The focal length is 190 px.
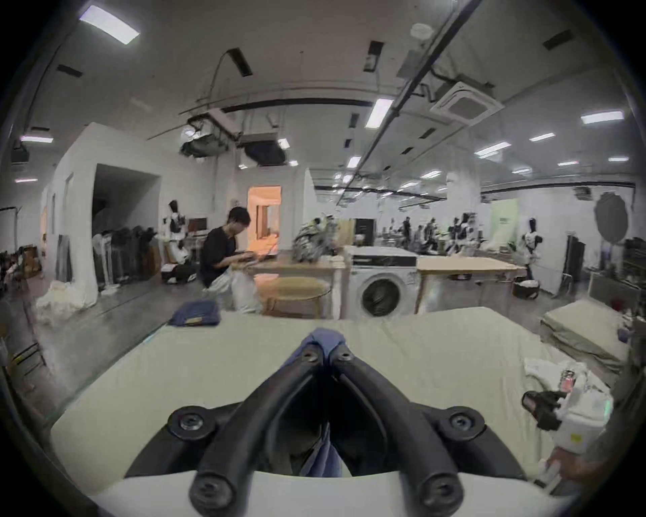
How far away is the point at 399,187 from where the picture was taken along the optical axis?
7846 millimetres

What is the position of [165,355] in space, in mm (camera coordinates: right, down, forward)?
(-603, 370, 507)

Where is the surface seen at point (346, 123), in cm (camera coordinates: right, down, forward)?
(90.1, -520.2, 615.1)

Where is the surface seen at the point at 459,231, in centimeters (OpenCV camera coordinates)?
(318.7, -64.7, 372.1)

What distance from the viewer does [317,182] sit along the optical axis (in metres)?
8.101

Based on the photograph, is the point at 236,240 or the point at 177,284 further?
the point at 177,284

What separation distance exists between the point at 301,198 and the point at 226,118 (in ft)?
11.631

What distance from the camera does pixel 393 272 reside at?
4.873 ft

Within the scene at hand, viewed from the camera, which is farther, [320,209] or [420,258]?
[320,209]

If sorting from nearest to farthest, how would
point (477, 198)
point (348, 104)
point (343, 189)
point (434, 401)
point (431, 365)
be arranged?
point (434, 401), point (431, 365), point (348, 104), point (477, 198), point (343, 189)

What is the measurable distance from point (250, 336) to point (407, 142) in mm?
9509

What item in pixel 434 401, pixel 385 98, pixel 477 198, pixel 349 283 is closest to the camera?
pixel 434 401

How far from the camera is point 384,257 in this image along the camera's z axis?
1.471 metres

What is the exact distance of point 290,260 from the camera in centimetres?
173.8

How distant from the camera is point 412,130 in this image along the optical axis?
609.6 cm

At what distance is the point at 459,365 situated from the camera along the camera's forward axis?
0.545 meters

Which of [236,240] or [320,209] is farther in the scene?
[320,209]

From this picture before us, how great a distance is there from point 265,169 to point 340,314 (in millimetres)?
5975

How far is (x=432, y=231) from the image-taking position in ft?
20.052

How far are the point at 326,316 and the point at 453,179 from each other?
21.959ft

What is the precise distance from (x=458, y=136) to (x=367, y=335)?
7842mm

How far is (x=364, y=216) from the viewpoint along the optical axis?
821.8cm

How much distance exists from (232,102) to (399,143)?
7009 millimetres
